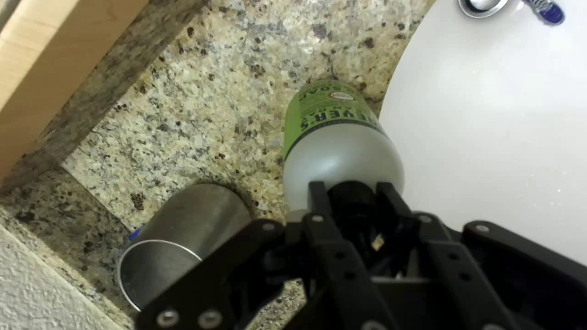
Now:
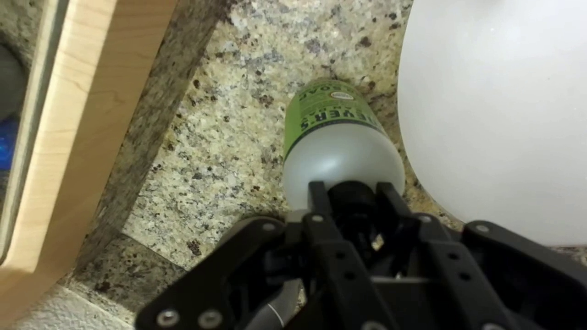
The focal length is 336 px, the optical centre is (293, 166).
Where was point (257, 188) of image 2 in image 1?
[222, 156]
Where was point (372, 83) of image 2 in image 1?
[364, 84]
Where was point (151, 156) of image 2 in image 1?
[119, 92]
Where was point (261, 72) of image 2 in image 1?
[261, 41]
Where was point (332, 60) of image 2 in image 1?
[333, 50]
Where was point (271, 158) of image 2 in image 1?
[245, 130]
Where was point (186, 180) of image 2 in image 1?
[149, 129]
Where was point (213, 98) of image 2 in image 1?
[204, 52]
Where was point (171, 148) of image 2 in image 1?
[143, 91]
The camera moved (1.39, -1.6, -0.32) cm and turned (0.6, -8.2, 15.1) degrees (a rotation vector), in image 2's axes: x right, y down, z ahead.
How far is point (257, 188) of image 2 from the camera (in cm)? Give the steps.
Same point in image 1: (222, 156)
Lens distortion: small
Corrected for the turn = (222, 156) rotated by (-0.6, 8.2, -15.1) degrees = (271, 172)
Parallax in y = 172 - 188 = -16 px
Pixels from centre = 172 - 166 = 6 px
Depth = (focal length * move down - pixels from centre * move ahead) / parallax = (336 * (-1.6) - 6 * (-0.32)) / (-16) = (-537.6 - (-1.92)) / (-16) = -535.68 / (-16) = 33.5 cm
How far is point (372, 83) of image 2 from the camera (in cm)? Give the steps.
Same point in image 1: (364, 84)
Lens distortion: small
Corrected for the turn = (364, 84) rotated by (-0.6, 8.2, -15.1) degrees = (391, 62)
Parallax in y = 62 - 83 = -21 px
Pixels from centre = 62 - 166 = -104 px
Depth = (focal length * move down - pixels from centre * move ahead) / parallax = (336 * (-1.6) - (-104) * (-0.32)) / (-21) = (-537.6 - 33.28) / (-21) = -570.88 / (-21) = 27.2 cm
